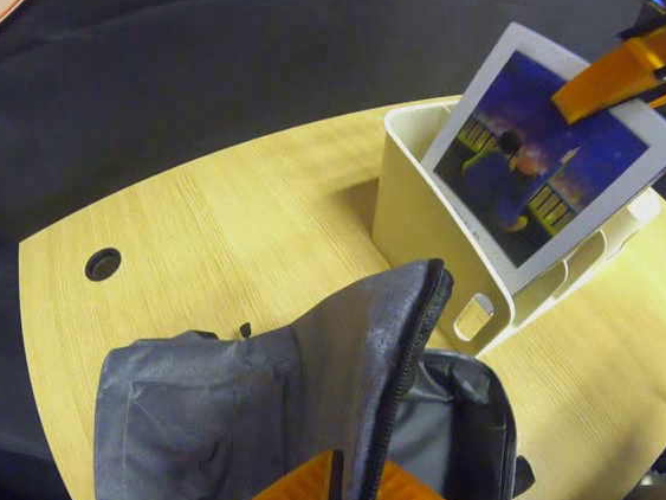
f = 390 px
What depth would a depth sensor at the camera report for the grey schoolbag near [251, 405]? 0.318 meters
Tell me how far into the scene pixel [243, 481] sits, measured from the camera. 0.269 meters
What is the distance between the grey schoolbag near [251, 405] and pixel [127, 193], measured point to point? 0.430 meters
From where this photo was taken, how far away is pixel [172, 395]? 0.314 meters
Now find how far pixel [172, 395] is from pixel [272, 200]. 0.330 meters
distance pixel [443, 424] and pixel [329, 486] 0.252 meters
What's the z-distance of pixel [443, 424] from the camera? 0.302 meters
